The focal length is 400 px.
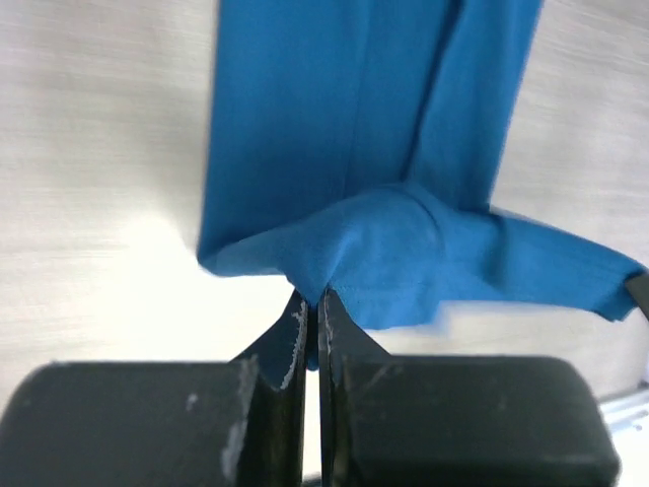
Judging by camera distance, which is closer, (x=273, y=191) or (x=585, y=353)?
(x=273, y=191)

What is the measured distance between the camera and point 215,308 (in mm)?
276

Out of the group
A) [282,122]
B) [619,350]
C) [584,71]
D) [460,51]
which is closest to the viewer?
[282,122]

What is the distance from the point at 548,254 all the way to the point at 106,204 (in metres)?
0.248

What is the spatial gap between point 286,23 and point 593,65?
278 millimetres

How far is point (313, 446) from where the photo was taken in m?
0.098

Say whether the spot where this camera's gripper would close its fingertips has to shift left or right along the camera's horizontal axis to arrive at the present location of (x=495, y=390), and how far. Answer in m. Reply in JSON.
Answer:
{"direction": "right", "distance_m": 0.017}

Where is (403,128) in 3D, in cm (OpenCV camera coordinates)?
(5.6, -8.4, 28.5)

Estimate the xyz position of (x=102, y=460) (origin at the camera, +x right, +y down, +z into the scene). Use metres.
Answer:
(-0.016, 0.016, 0.029)

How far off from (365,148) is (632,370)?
22.08 inches

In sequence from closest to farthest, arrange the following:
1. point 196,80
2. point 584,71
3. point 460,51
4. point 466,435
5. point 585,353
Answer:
point 466,435 < point 196,80 < point 460,51 < point 584,71 < point 585,353

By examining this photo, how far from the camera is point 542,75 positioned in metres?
0.322

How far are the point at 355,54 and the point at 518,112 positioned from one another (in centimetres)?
15.7

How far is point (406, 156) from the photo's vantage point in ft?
0.962

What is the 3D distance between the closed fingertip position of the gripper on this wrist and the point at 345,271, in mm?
14

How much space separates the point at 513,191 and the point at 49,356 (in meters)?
0.374

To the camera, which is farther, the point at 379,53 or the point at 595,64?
the point at 595,64

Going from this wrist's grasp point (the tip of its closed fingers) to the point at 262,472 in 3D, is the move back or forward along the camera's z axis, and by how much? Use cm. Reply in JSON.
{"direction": "back", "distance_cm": 10.8}

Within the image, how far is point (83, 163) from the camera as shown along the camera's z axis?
21.6 cm

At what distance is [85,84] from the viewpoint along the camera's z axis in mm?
204

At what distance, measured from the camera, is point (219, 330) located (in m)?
0.283

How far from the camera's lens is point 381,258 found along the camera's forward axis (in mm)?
162

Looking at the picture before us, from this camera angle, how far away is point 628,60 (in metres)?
0.354

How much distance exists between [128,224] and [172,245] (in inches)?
1.12

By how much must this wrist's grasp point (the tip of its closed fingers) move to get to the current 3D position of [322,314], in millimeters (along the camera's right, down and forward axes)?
(3, 1, -35)

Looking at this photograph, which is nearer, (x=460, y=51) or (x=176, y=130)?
(x=176, y=130)

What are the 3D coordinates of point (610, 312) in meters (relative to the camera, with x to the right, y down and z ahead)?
(0.169, 0.040, 0.234)
